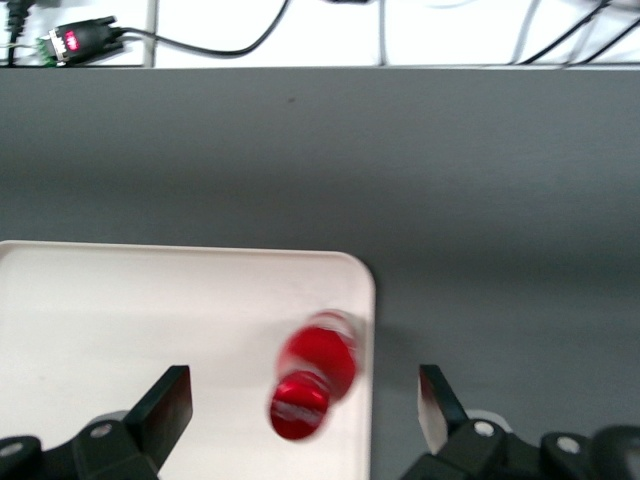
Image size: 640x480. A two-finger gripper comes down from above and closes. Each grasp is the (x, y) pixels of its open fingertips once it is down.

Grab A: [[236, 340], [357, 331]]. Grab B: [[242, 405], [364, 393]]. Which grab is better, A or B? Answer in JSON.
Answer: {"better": "B", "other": "misses"}

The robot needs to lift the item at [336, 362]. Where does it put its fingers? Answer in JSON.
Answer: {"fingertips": [[262, 364], [344, 418]]}

